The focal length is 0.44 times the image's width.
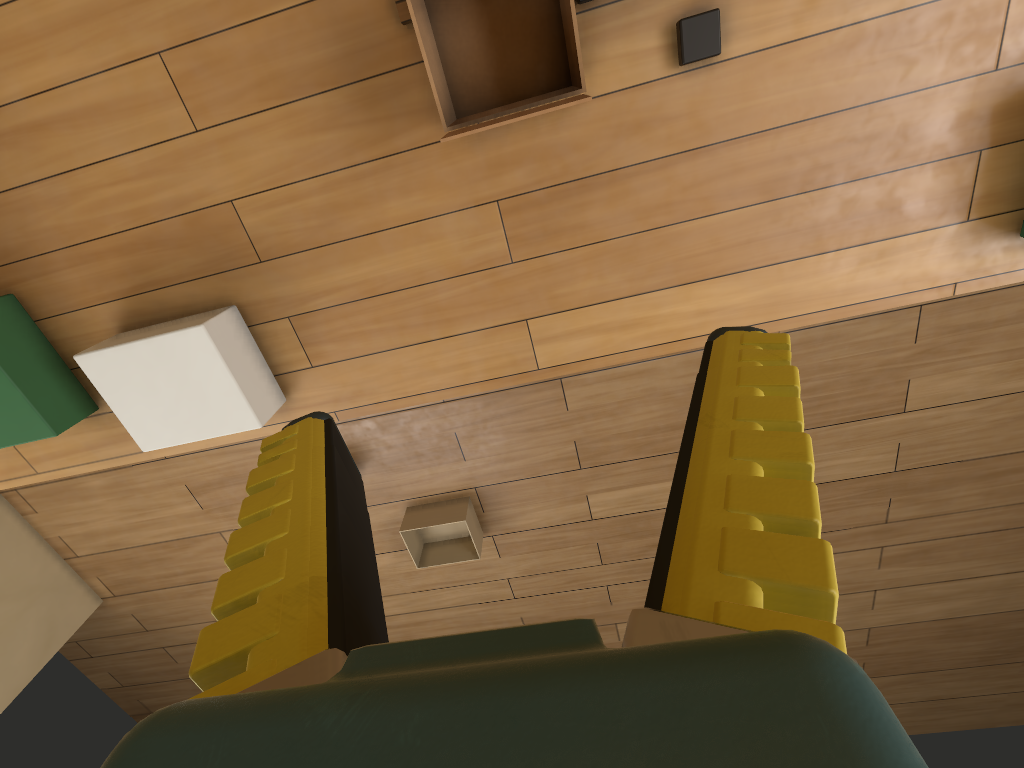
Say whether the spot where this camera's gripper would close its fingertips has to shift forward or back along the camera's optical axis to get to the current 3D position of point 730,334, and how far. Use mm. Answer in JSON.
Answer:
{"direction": "back", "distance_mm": 21}

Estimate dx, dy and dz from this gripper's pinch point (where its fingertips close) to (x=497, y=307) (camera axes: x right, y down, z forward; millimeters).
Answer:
(-25, -128, 594)

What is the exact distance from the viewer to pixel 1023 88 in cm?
58.2

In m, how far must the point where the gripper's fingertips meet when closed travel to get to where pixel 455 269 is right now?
0.602

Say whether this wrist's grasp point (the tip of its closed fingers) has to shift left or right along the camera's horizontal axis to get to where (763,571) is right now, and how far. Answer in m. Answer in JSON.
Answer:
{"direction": "right", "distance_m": 0.030}

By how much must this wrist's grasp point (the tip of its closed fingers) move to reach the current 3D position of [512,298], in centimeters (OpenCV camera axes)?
(-0.1, -14.1, 58.6)

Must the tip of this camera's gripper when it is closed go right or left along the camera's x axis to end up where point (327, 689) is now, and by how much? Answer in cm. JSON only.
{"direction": "left", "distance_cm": 2.2}

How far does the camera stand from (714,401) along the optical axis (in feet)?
0.316

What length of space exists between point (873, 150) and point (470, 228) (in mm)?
544

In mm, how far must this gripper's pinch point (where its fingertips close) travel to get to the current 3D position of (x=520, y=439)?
1710

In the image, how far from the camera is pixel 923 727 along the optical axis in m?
2.676

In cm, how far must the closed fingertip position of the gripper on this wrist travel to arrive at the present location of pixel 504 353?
63.3

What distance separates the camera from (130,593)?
2.337 metres

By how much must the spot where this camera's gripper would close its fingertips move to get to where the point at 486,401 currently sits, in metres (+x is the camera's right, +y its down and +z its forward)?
(-0.097, 0.057, 1.621)

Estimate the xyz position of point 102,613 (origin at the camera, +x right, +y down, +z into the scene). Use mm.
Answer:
(-2102, 1178, 2418)

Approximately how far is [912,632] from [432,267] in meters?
2.959

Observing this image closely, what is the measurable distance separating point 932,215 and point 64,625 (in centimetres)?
335.6

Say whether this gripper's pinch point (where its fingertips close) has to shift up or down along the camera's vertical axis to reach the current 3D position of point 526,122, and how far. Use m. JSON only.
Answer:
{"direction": "up", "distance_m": 0.350}

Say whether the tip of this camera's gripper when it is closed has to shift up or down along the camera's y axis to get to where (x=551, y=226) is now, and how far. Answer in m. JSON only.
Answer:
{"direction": "up", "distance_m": 0.234}

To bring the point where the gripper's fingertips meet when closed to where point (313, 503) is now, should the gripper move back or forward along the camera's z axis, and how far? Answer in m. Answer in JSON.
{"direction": "back", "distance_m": 0.040}
